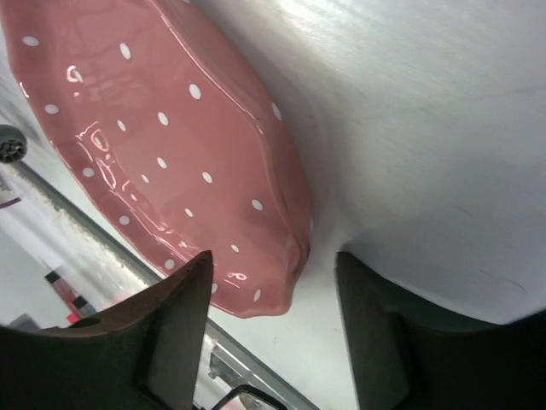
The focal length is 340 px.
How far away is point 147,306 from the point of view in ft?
0.284

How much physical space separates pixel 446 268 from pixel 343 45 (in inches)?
3.19

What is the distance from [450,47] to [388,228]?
0.063 meters

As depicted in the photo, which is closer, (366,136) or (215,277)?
(366,136)

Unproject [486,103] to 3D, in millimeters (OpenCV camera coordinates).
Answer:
(50, -25, 80)

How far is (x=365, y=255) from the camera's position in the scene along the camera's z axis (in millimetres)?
137

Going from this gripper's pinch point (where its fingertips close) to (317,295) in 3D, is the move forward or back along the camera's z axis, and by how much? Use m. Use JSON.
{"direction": "forward", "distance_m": 0.028}

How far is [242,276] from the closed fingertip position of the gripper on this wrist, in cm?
4.7

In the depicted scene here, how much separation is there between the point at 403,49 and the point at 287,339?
0.204 meters

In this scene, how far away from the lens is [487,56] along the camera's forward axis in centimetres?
7.4

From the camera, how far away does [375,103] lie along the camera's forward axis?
0.096 meters

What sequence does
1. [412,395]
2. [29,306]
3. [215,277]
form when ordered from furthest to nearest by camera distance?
[29,306] → [215,277] → [412,395]

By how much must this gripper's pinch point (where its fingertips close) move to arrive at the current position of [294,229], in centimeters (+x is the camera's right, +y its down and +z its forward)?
(0.8, -1.5, -2.3)

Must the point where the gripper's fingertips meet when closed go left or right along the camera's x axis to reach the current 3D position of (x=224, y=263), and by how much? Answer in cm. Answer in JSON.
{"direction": "left", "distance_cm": 2.9}

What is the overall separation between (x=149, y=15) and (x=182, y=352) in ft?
0.367

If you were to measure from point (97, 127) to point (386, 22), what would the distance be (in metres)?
0.169

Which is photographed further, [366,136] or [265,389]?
[265,389]

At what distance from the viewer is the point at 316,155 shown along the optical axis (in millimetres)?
121

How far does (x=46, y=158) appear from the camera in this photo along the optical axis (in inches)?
12.67

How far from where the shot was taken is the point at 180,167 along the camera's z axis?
0.536 feet

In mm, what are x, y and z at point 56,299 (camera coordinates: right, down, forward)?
(-1463, 610, 2201)

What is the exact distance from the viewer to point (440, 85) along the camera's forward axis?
83mm

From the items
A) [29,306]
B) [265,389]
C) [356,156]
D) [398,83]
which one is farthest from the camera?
[29,306]

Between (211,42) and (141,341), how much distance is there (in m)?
0.087

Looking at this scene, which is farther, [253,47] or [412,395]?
[253,47]

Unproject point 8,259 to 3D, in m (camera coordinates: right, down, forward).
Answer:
(-1.758, 0.340, 2.173)

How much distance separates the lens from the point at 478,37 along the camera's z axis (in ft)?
0.239
